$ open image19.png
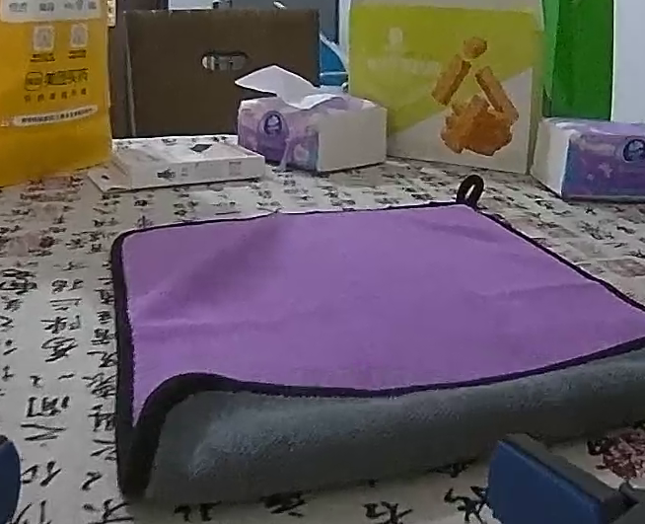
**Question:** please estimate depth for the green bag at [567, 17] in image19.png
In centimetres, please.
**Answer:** Roughly 77.0 cm

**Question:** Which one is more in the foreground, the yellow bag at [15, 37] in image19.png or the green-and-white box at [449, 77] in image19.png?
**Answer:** The yellow bag

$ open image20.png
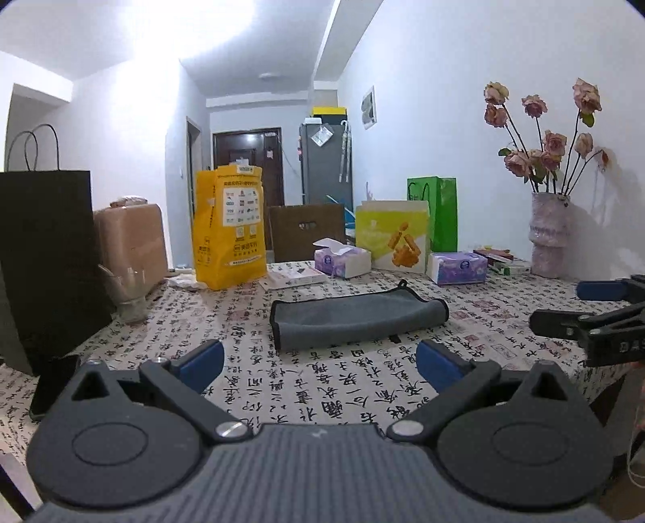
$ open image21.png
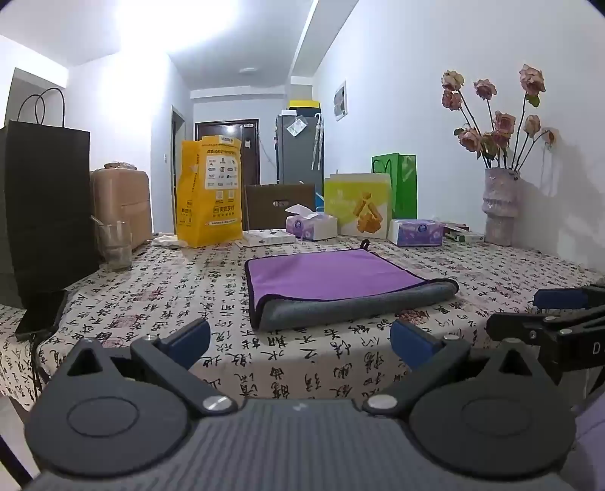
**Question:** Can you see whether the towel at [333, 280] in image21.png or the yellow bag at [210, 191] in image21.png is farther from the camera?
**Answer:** The yellow bag

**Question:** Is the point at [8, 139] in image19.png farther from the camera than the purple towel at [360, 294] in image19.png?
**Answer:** Yes

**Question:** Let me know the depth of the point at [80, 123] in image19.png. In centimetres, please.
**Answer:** Roughly 70.7 cm

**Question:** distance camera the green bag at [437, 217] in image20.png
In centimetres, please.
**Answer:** Roughly 82.1 cm

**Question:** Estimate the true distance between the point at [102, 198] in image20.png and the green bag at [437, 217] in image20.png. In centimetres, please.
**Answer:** Roughly 320.2 cm

